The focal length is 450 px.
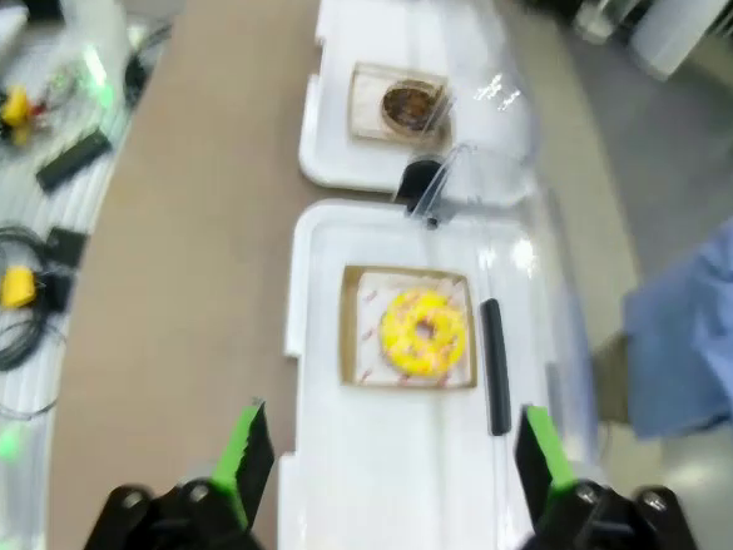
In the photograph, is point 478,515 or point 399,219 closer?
point 478,515

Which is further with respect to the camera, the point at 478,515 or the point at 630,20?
the point at 630,20

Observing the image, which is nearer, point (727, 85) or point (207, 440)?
point (207, 440)

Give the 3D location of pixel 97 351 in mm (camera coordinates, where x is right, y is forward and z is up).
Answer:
(-293, 431, -82)

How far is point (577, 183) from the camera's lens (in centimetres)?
187.1

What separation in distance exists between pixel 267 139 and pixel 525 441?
0.543m

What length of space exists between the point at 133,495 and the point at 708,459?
213.9cm

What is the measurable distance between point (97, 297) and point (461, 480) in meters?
0.448

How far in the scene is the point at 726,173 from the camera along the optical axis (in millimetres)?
2305

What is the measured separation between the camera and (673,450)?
1414 millimetres

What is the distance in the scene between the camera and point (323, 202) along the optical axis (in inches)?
20.38

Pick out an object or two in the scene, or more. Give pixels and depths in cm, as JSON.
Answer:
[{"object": "yellow donut", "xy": [424, 331], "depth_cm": 47.5}]

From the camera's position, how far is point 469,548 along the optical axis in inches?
15.86

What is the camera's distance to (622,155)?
205.6 cm

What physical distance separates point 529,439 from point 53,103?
3.120ft

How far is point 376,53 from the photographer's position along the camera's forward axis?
676 millimetres

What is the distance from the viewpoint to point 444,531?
40.7 centimetres

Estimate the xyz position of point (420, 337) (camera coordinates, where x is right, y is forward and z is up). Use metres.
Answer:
(0.056, 0.472, -0.065)
